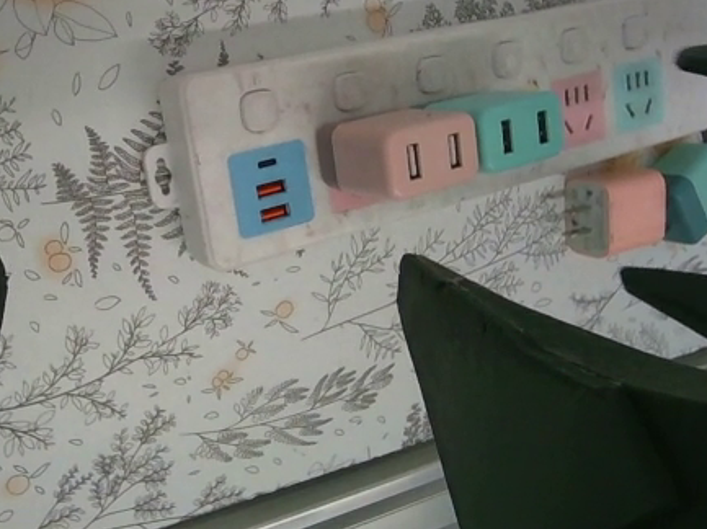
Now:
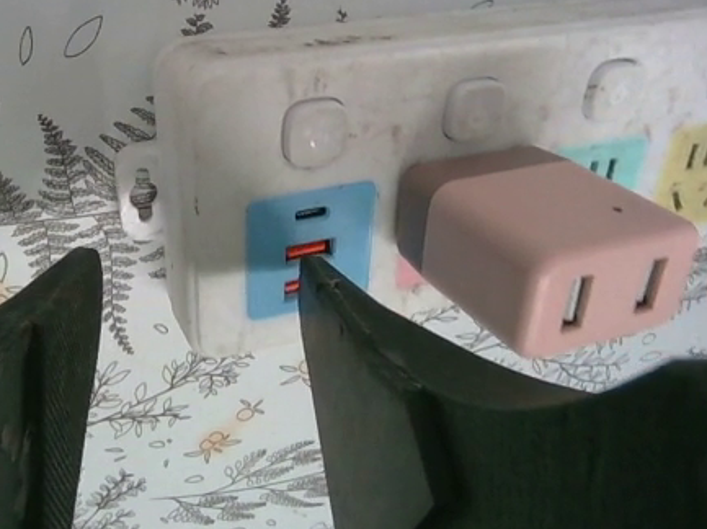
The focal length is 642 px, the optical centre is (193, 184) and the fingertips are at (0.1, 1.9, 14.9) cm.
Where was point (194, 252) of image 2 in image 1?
[200, 191]
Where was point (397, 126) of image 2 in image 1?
[307, 103]
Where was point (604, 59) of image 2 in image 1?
[422, 56]
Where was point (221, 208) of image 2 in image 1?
[213, 160]
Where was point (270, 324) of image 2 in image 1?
[256, 240]
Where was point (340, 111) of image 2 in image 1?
[271, 96]
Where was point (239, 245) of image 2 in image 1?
[227, 184]
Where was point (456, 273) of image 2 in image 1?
[352, 172]
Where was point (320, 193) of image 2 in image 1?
[270, 148]
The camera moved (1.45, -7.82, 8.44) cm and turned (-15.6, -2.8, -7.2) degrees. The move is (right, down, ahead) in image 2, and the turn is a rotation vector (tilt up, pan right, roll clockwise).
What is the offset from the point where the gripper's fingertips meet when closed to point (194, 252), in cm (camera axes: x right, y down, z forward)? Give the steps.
Match in image 1: (200, 191)
Lens distortion: small
Without the rotation = (200, 191) rotated by (15.6, 2.8, 7.2) degrees = (243, 15)
Shift in y = 15 - 252 = -237 px
Pixels from centre = 15 - 184 = -169 px
Depth = (focal length · move down - pixels from centre · move ahead) / shift = (642 · (-7.82) - (-169) · 8.44) / (-237) = (-5020.44 - (-1426.36)) / (-237) = -3594.08 / (-237) = 15.2 cm
Right of the camera = (x - centre x) · depth / focal length = (194 - 193) · 15.2 / 642 = 0.0 cm
Down from the camera = (y - centre y) · depth / focal length = (252 - 184) · 15.2 / 642 = 1.6 cm
From the fingertips = (right, down, depth) - fingertips = (0.0, 1.6, 15.2) - (0.1, 1.9, 14.9) = (-0.1, -0.3, 0.3) cm
Between the fingers? yes
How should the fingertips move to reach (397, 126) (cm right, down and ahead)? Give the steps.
Match in image 1: (307, 103)
Lens distortion: small
Without the rotation = (307, 103) rotated by (15.6, 2.8, 7.2) degrees = (371, -68)
Shift in y = -68 - 126 = -194 px
Pixels from centre = -68 - 184 = -252 px
Depth = (focal length · move down - pixels from centre · move ahead) / shift = (642 · (-7.82) - (-252) · 8.44) / (-194) = (-5020.44 - (-2126.88)) / (-194) = -2893.56 / (-194) = 14.9 cm
Right of the camera = (x - centre x) · depth / focal length = (397 - 193) · 14.9 / 642 = 4.7 cm
Down from the camera = (y - centre y) · depth / focal length = (126 - 184) · 14.9 / 642 = -1.3 cm
From the fingertips = (right, down, depth) - fingertips = (4.7, -1.3, 14.9) - (0.1, 1.9, 14.9) = (4.6, -3.2, 0.0) cm
Between the fingers? no
